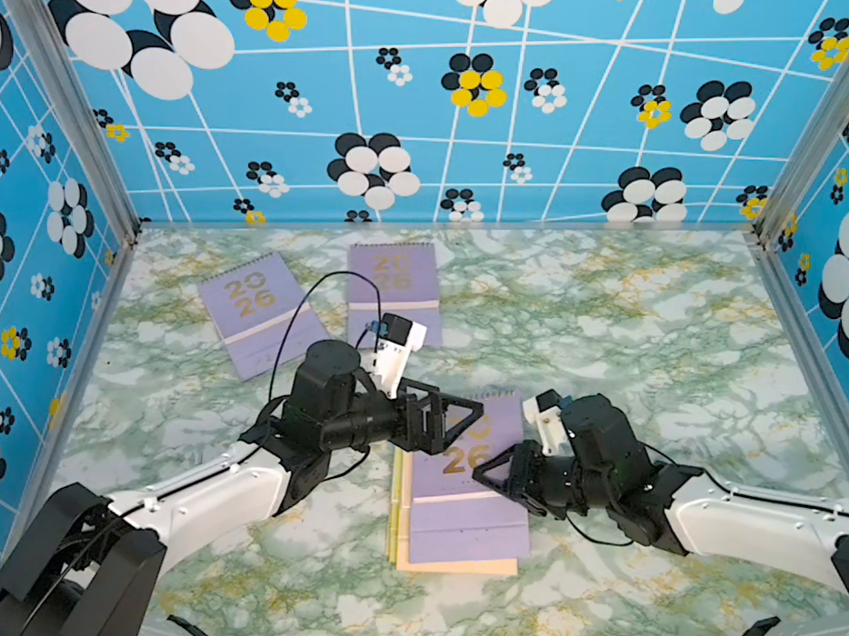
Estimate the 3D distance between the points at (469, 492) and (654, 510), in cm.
27.2
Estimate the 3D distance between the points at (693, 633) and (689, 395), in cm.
33.5
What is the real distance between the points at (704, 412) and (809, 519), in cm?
49.1
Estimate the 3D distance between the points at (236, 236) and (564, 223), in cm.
61.5
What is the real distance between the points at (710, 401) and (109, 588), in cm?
86.1
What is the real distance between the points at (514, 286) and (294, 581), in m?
0.577
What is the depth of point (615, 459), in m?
0.691
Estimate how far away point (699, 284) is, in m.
1.141
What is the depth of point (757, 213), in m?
1.248
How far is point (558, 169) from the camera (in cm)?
117.2
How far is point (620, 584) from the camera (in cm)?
83.8
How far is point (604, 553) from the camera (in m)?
0.860
